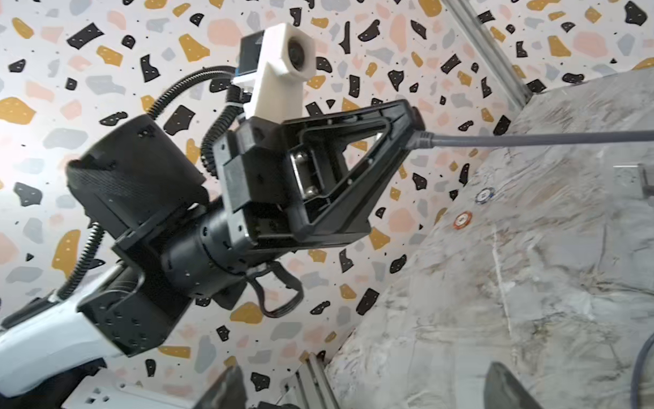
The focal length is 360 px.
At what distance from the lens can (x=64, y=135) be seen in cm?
64.9

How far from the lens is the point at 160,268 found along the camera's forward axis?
26.4 centimetres

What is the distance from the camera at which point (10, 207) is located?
2.099 ft

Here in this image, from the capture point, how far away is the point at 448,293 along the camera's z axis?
21.73 inches

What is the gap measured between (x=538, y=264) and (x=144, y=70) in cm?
70.4

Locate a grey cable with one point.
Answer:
(582, 137)

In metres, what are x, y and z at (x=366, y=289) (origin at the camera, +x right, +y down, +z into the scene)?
(0.090, 0.167, 0.782)

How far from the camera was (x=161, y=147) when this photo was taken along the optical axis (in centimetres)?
25.0

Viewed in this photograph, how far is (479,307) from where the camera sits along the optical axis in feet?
1.591

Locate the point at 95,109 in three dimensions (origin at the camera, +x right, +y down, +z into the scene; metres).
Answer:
(-0.391, -0.154, 0.657)

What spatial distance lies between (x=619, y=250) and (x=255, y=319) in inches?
23.90

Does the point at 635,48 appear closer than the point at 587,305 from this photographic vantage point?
No

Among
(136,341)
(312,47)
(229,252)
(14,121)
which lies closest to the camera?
(229,252)

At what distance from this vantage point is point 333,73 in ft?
2.416

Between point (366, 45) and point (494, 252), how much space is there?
47.2 cm

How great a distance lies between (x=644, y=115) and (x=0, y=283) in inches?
40.15

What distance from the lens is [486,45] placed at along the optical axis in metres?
0.774

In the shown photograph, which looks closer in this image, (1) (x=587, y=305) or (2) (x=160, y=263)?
(2) (x=160, y=263)
